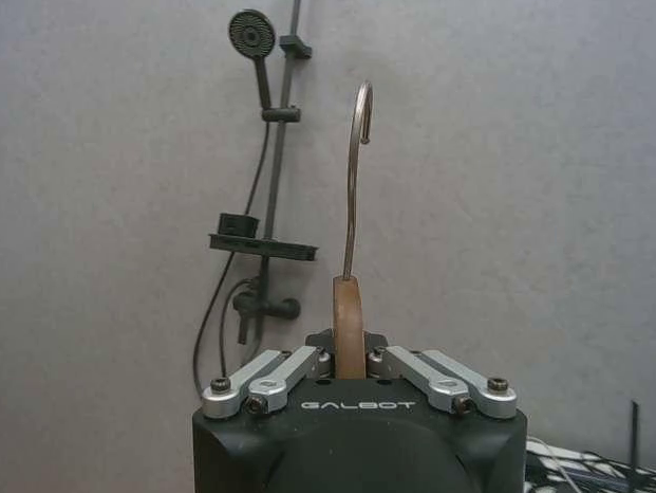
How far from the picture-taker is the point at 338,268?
3.688 feet

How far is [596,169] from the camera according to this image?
37.45 inches

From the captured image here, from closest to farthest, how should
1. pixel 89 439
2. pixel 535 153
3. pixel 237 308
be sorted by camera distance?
pixel 535 153 < pixel 237 308 < pixel 89 439

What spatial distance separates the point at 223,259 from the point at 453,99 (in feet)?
2.52

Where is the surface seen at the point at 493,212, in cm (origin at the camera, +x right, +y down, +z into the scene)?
(40.4, -8.4, 101.4)

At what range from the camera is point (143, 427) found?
1.30 metres

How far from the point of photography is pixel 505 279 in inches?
39.49

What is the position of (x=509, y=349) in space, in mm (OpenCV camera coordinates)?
(436, 248, 996)

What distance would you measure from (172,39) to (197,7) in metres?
0.12

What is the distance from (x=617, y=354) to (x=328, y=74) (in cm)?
99.3

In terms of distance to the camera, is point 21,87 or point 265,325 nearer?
point 265,325

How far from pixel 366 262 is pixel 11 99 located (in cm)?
147.3

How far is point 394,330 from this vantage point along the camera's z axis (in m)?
1.08

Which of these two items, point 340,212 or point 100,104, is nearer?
point 340,212

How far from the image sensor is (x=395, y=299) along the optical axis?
3.540 feet

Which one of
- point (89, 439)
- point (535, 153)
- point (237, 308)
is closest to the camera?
point (535, 153)

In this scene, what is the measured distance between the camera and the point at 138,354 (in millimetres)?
1310

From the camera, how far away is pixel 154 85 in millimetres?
1322

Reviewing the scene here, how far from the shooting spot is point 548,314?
0.97 m

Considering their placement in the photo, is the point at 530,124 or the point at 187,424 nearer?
the point at 530,124

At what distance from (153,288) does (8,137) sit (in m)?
0.86

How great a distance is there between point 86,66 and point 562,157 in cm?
151.1

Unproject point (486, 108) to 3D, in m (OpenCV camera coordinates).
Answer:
(0.390, -0.340, 1.024)
